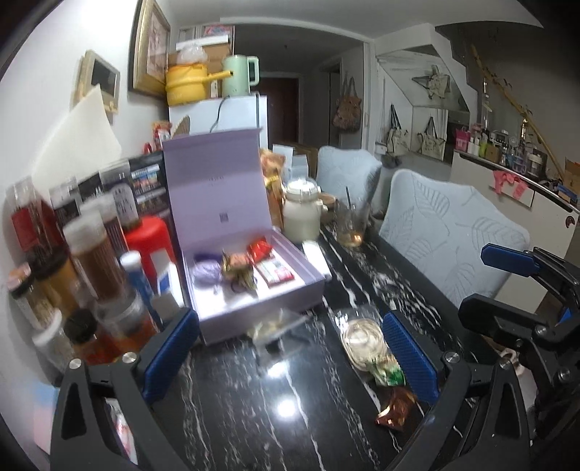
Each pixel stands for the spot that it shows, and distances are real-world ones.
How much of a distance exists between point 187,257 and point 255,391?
32.0 cm

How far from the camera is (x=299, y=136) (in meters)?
3.712

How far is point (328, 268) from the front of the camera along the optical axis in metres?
0.489

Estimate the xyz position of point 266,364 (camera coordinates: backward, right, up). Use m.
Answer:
(-0.288, -0.032, -0.172)

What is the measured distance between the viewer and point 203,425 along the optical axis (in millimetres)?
196

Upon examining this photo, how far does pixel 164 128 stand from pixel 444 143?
2.760m

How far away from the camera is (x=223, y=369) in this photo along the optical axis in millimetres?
276

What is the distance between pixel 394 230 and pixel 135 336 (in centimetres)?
66.7

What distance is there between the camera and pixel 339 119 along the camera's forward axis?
2130 millimetres

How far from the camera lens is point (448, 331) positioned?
309 millimetres

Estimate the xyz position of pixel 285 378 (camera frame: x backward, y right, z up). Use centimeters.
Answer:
(-26.9, -0.4, -18.4)

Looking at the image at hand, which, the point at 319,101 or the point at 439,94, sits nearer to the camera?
the point at 439,94

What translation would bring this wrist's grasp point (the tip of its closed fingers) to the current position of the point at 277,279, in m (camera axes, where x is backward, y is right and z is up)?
(-0.306, -0.023, -0.033)

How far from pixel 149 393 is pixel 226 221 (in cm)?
45.3

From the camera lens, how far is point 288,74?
306.2 cm

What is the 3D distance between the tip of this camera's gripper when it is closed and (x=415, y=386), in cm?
8.6

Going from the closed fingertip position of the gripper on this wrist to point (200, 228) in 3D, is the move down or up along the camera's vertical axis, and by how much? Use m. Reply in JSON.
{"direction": "up", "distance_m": 0.072}

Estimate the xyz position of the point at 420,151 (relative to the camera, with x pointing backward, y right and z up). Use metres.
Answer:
(-2.041, 1.494, 1.069)

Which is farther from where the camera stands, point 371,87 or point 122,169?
point 371,87

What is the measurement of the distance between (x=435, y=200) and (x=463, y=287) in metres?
0.247

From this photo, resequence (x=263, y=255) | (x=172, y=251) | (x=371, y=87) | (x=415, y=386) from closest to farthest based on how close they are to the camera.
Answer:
1. (x=415, y=386)
2. (x=172, y=251)
3. (x=263, y=255)
4. (x=371, y=87)

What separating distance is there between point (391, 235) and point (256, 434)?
60.5 centimetres

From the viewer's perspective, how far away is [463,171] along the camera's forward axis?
128.2cm

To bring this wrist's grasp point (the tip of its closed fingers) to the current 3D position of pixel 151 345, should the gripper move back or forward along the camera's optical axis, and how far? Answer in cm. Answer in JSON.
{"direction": "back", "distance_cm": 5.9}

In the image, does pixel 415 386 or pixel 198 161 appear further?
pixel 198 161

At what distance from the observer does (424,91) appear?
168.7cm

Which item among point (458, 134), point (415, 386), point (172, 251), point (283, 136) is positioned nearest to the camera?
point (415, 386)
